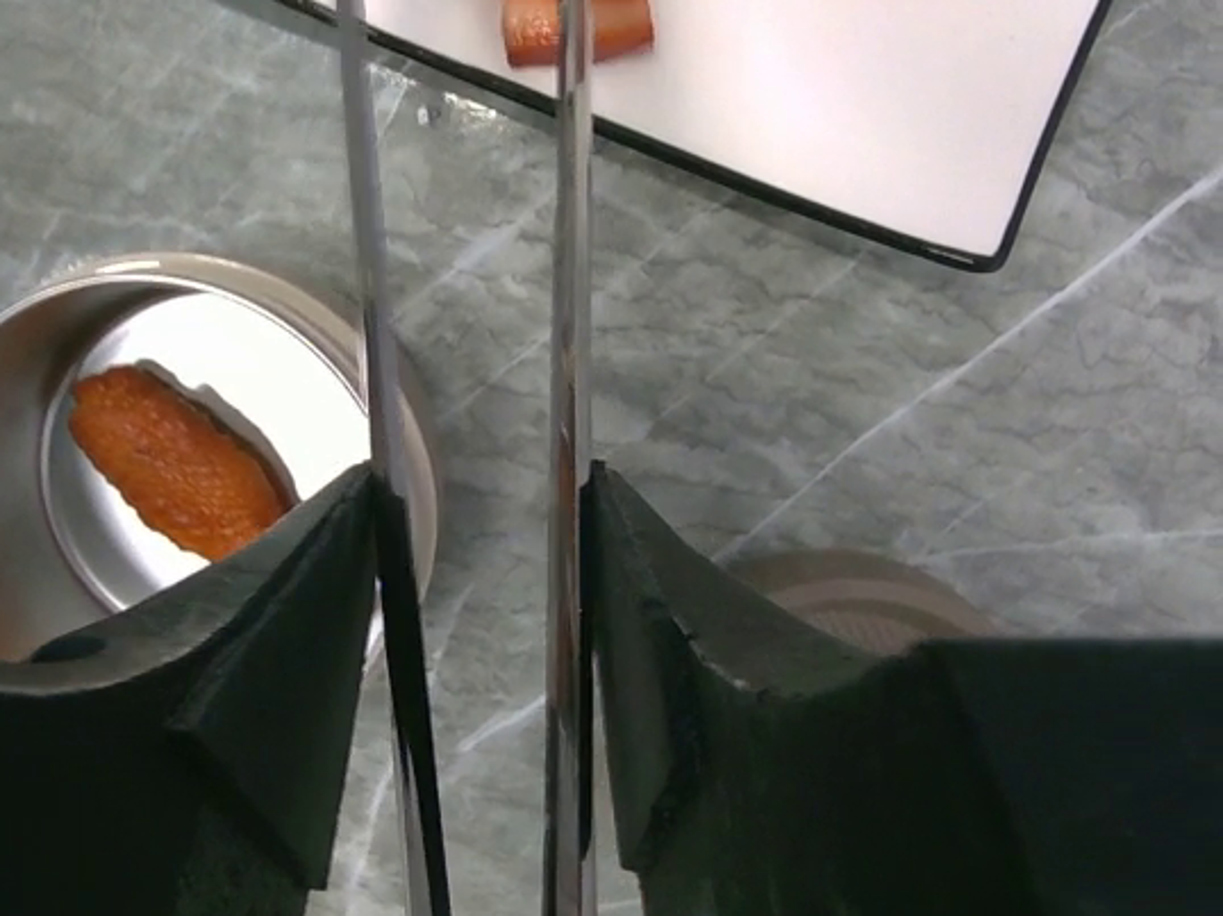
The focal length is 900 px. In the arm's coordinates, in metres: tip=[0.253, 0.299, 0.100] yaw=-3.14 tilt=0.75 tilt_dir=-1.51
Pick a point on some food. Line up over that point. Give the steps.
Food: pixel (201, 489)
Where the gripper would land: (514, 404)
Error right in the image ≈ -0.076 m
Error up in the image ≈ -0.019 m
Image right, in the arm's axes = (cos(yaw), sin(yaw)) = (cos(-3.14), sin(-3.14)) = (-1.000, -0.002)
Image up, in the arm's axes = (-sin(yaw), cos(yaw)) = (0.002, -1.000)
Move = error right × image right + error up × image up = -0.076 × (-1.000, -0.002) + (-0.019) × (0.002, -1.000) = (0.076, 0.019) m
Target = tip + move = (0.253, 0.299) + (0.076, 0.019) = (0.329, 0.318) m
Distance to move = √(0.076² + 0.019²) = 0.078 m
Lined up to begin with (within 0.02 m)? 0.078 ≥ 0.02, so no
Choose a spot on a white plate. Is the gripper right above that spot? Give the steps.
White plate: pixel (862, 85)
Where the gripper would land: (514, 404)
Error right in the image ≈ 0.083 m
Error up in the image ≈ 0.079 m
Image right, in the arm's axes = (cos(yaw), sin(yaw)) = (cos(-3.14), sin(-3.14)) = (-1.000, -0.002)
Image up, in the arm's axes = (-sin(yaw), cos(yaw)) = (0.002, -1.000)
Move = error right × image right + error up × image up = 0.083 × (-1.000, -0.002) + 0.079 × (0.002, -1.000) = (-0.083, -0.079) m
Target = tip + move = (0.253, 0.299) + (-0.083, -0.079) = (0.170, 0.220) m
Distance to move = √((-0.083)² + (-0.079)²) = 0.115 m
Lined up (within 0.02 m)? 0.115 ≥ 0.02, so no
